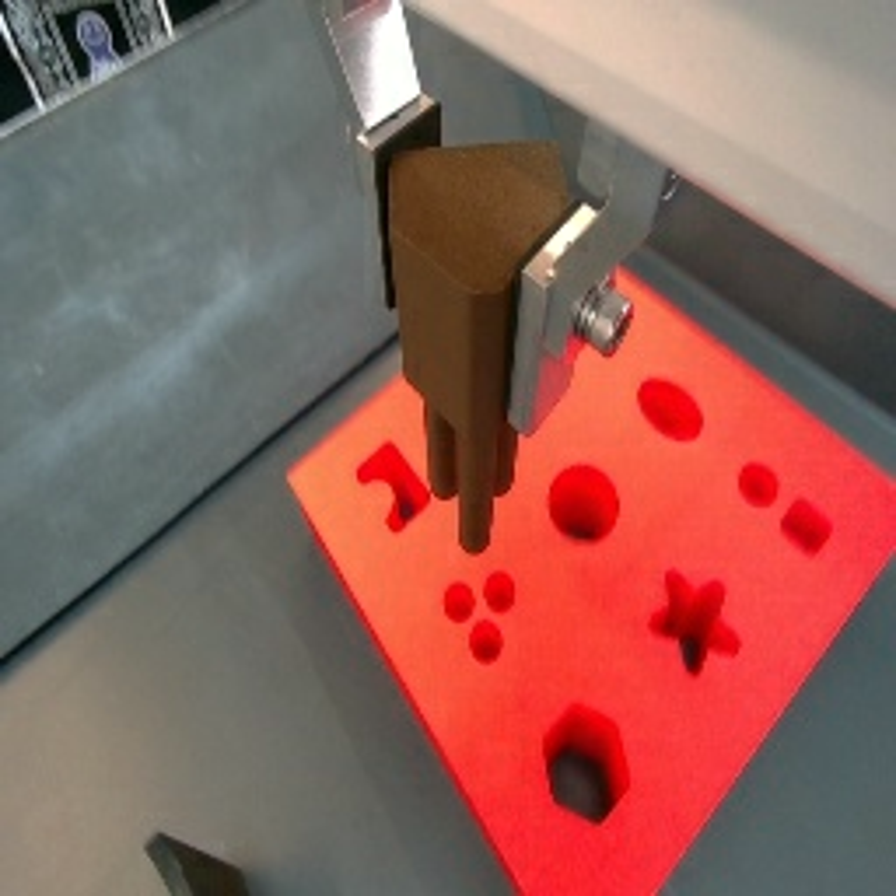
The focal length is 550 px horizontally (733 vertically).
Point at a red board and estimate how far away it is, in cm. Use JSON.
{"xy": [680, 547], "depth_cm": 26.0}
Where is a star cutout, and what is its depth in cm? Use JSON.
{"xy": [691, 614], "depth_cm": 25.9}
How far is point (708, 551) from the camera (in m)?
0.258
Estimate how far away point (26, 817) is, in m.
0.288
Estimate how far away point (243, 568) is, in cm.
34.2
